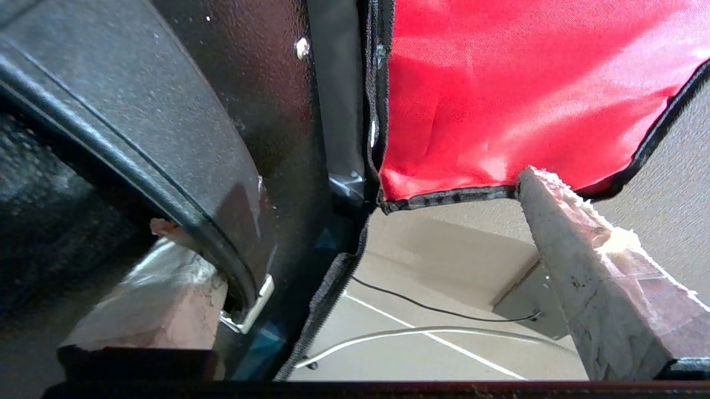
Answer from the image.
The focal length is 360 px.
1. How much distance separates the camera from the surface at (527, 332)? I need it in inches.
21 inches
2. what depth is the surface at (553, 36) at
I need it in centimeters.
19 centimeters
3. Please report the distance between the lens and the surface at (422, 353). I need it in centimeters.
67 centimeters
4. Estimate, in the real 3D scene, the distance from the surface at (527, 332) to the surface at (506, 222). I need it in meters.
0.25 meters
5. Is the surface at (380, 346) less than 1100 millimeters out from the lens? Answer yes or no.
Yes
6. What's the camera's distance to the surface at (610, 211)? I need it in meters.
0.32 meters
